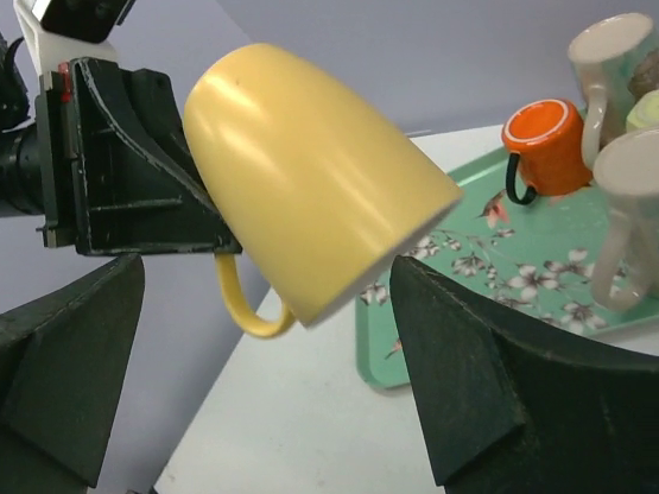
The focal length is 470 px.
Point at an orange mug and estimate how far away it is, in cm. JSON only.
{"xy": [546, 144], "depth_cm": 51.4}
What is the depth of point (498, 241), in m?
0.57
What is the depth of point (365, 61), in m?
0.78
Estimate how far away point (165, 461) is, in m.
0.77
